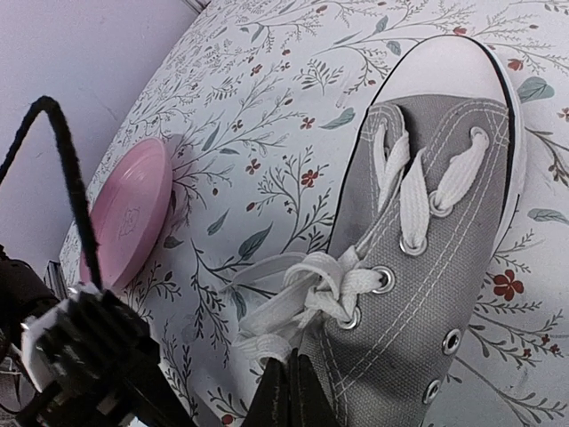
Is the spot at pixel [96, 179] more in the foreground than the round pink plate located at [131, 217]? no
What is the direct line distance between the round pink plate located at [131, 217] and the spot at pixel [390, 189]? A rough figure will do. 32 cm
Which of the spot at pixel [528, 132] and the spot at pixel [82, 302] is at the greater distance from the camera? the spot at pixel [528, 132]
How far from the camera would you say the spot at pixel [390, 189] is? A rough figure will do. 10 cm
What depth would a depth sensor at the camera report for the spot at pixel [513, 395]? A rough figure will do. 9 cm
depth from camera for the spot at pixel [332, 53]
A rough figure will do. 24 cm
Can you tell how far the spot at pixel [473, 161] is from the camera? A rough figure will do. 9 cm
